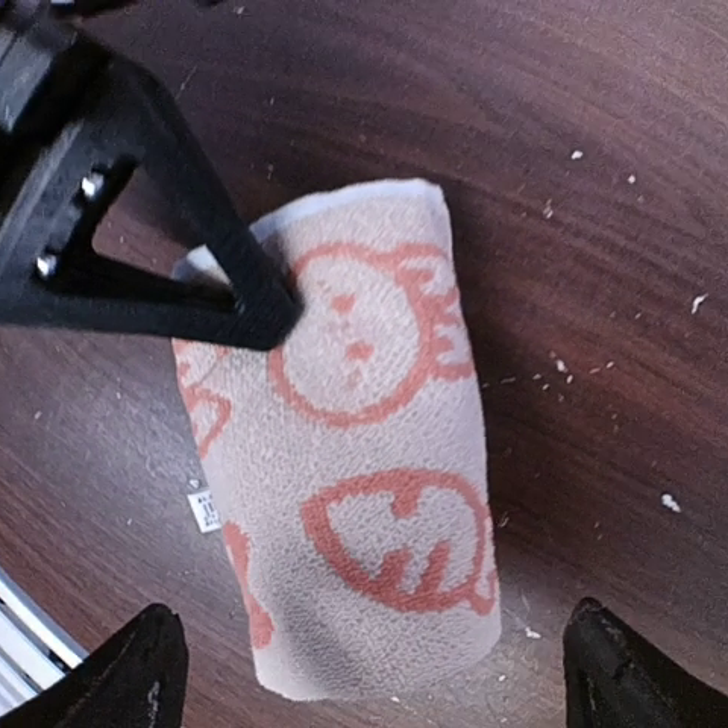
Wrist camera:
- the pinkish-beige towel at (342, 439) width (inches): 2.9
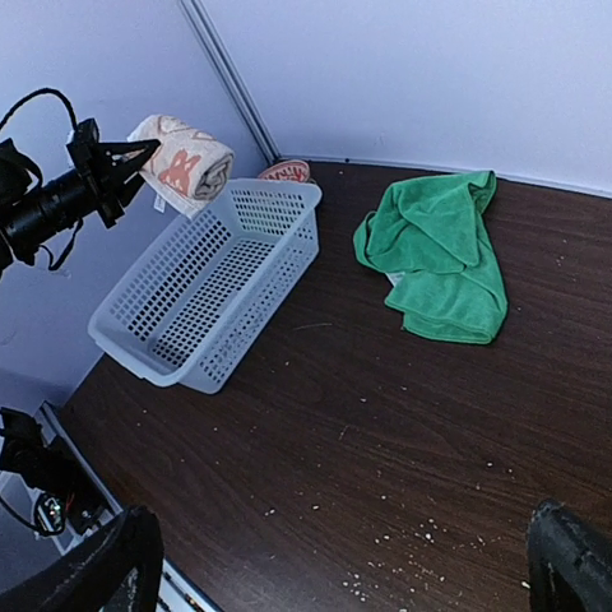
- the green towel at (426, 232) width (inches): 6.5
